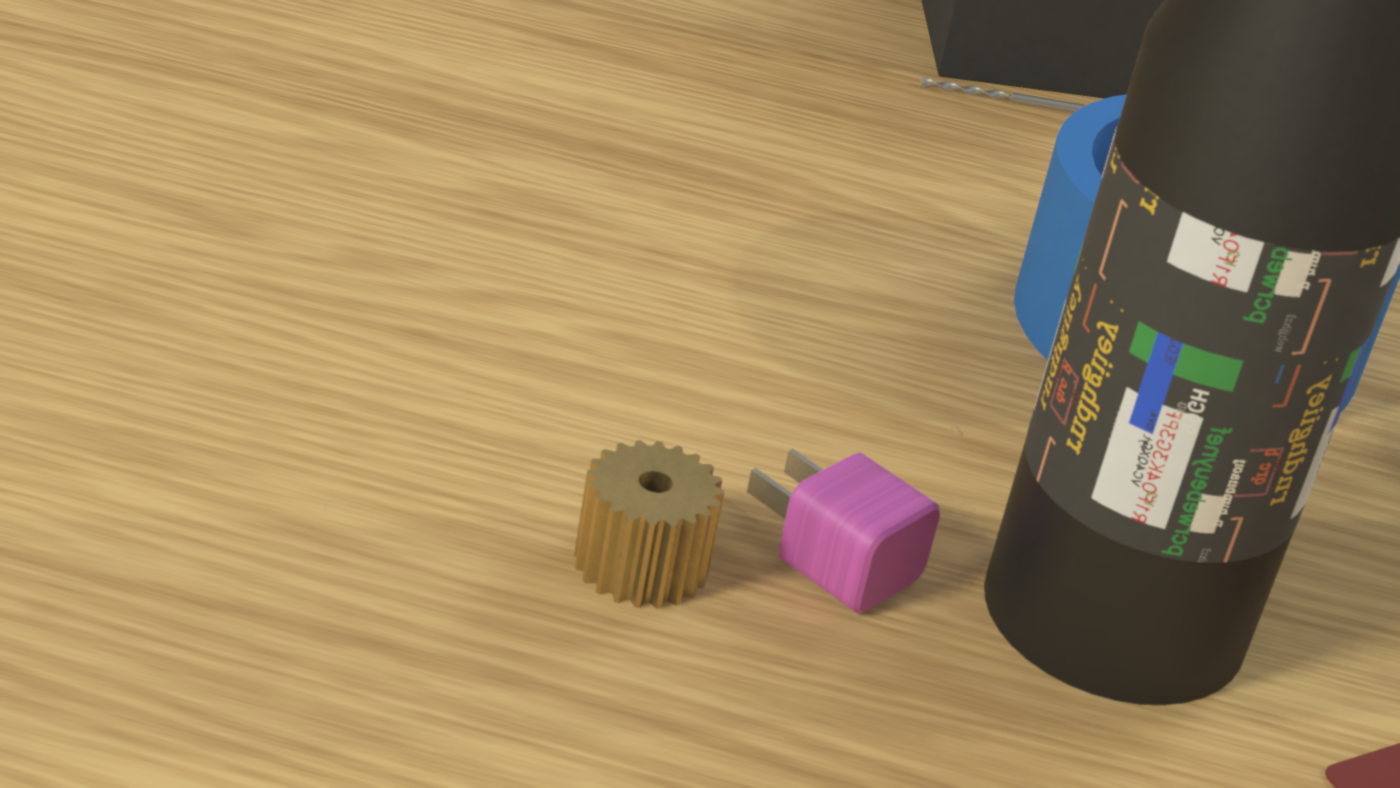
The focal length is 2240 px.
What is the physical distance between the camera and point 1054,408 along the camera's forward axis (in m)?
0.463

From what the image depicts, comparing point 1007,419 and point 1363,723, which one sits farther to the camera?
point 1007,419

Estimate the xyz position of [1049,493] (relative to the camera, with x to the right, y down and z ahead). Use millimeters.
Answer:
(73, 21, 468)

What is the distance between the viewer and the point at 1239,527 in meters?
0.453

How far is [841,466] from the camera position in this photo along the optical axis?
1.624ft

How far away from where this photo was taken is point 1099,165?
0.607 m

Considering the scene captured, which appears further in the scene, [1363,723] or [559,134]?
[559,134]

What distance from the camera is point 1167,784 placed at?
460 mm

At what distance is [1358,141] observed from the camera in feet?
1.319

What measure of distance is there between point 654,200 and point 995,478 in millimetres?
140

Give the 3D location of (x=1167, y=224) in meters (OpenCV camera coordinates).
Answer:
(0.088, -0.032, 0.423)

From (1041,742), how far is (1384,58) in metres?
0.156

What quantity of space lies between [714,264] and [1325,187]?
22.3 centimetres

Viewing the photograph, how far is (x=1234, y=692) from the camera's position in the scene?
488mm

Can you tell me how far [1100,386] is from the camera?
44.7cm

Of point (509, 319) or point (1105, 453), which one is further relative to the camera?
point (509, 319)

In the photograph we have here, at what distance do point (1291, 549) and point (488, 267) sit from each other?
214 mm
